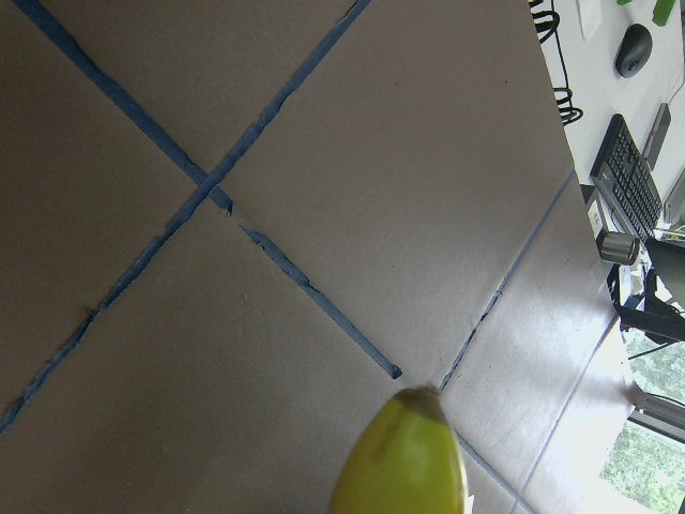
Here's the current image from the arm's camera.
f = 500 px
Is the spot at 191,328 or the spot at 75,114 the nearer one? Reply in plain English.
Comparing the spot at 191,328 and the spot at 75,114, the smaller distance from the camera belongs to the spot at 75,114.
I want to know how far the spot at 298,282 is from the camera. Roughly is fine. Reply in plain English.
The camera sees the spot at 298,282 at a depth of 41 centimeters.
Guess how far the spot at 437,114 is from the lens. Roughly is fine. Reply in plain English.
The spot at 437,114 has a depth from the camera of 48 centimeters.
More than 50 centimeters between the camera and the spot at 255,141? (yes/no)
no
Would you say the spot at 153,457 lies more than 50 centimeters from where the camera is? (yes/no)
no
